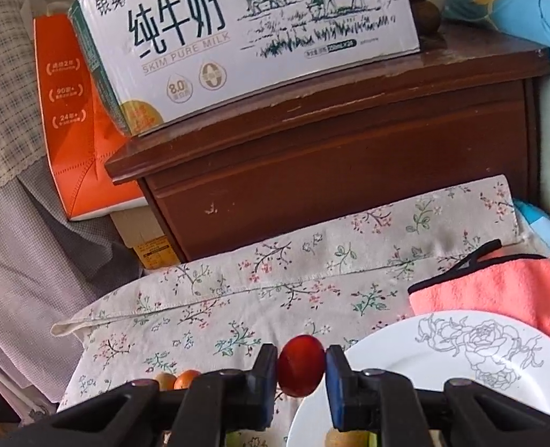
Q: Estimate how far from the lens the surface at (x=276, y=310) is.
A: Looks like 15.3 inches.
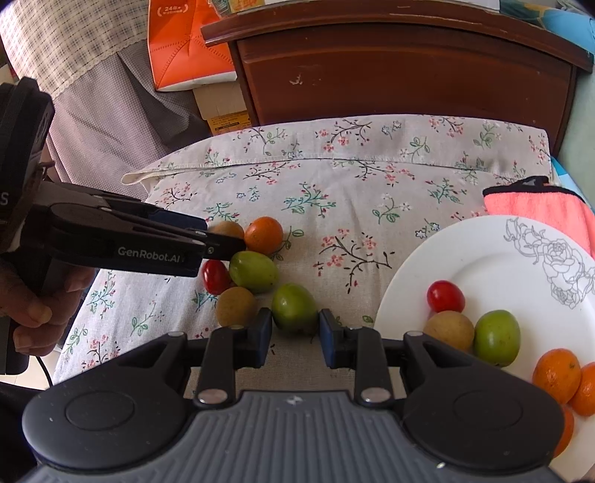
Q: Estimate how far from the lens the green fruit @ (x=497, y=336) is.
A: Looks like 4.3 inches.
